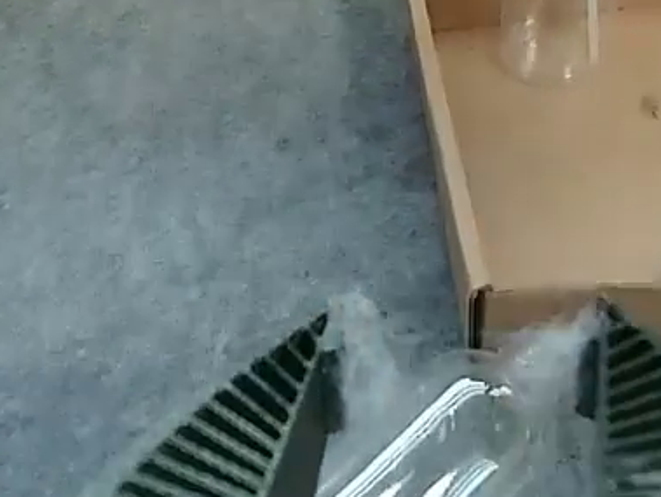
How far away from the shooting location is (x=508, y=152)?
10.93 inches

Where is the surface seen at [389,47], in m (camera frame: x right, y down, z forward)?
(0.024, -0.082, 0.316)

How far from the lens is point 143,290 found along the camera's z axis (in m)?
0.262

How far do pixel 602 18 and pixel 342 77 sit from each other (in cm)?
10.3

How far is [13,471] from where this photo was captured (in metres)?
0.231

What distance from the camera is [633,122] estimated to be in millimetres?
279

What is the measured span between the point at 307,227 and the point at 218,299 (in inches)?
1.52

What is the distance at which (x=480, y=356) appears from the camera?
232 millimetres

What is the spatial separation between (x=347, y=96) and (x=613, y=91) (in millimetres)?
100

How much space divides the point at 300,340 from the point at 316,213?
0.494 ft

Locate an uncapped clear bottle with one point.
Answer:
(402,487)

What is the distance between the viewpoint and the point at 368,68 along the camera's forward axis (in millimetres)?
310

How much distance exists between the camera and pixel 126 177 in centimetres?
29.1

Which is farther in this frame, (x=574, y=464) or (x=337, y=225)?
(x=337, y=225)

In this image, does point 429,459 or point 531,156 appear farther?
point 531,156

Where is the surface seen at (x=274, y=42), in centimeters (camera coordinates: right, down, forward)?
(-2.3, -8.5, 32.5)

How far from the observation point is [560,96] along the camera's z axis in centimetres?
29.0

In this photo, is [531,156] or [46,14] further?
[46,14]
